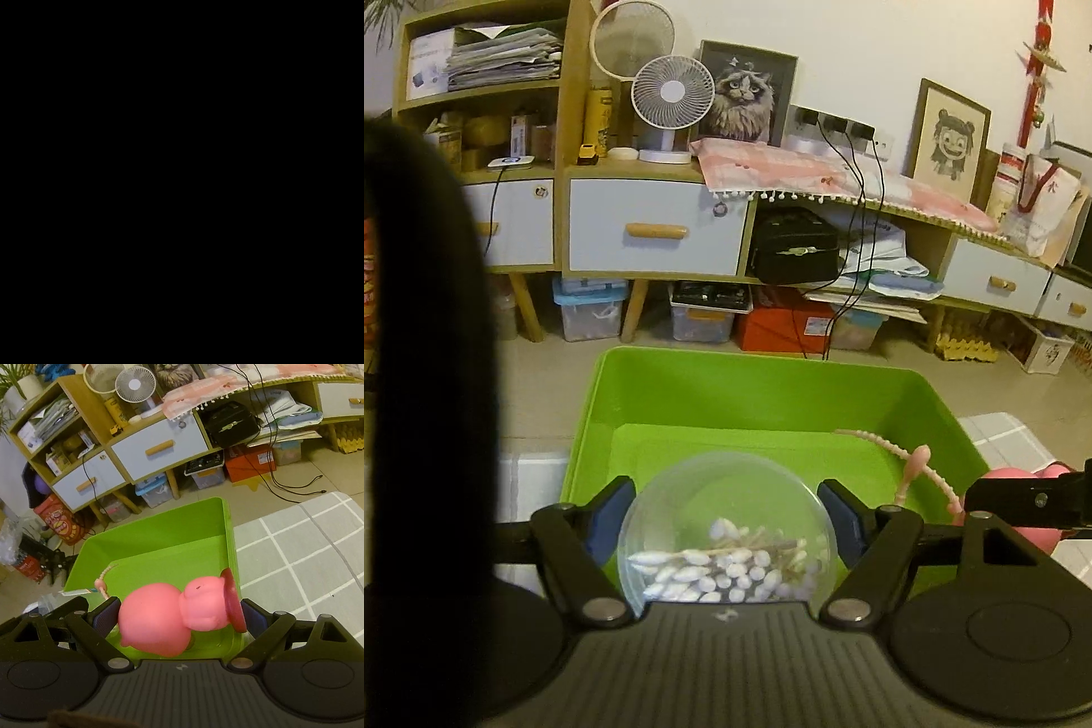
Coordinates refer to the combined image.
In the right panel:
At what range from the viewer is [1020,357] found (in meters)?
1.266

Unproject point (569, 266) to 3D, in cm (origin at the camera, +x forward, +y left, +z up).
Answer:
(81.8, 33.0, 20.8)

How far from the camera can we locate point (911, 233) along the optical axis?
3.389 feet

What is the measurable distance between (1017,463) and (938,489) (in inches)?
5.95

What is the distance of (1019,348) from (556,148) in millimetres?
1563

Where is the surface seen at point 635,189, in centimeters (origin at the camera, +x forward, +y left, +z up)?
(75.7, 18.0, 34.3)

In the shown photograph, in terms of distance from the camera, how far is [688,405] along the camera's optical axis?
0.307 m

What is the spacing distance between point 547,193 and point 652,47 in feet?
1.501

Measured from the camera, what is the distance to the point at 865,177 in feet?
2.853

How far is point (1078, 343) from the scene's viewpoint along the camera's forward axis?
4.418 feet

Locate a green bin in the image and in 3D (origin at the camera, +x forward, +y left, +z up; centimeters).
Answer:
(761, 393), at (30.9, -2.5, -2.2)

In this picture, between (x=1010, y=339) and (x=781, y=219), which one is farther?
(x=1010, y=339)

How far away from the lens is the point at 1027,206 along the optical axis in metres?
1.009

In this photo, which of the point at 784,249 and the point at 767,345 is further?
the point at 767,345

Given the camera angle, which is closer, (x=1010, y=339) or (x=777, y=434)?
(x=777, y=434)

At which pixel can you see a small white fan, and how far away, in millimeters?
[671,93], 784 millimeters

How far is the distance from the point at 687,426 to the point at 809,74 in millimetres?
1030

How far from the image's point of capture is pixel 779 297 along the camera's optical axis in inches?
38.85

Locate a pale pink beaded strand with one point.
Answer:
(919,460)

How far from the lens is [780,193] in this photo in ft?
2.617
